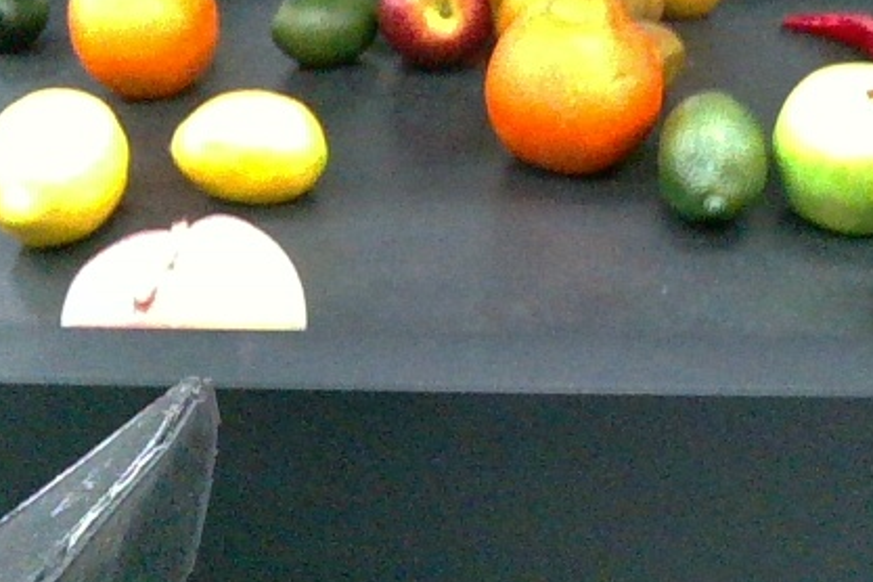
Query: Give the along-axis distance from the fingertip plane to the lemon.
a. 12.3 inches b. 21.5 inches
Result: a
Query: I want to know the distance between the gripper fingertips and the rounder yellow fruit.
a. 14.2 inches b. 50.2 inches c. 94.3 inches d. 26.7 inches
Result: a
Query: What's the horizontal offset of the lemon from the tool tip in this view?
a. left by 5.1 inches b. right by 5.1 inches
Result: a
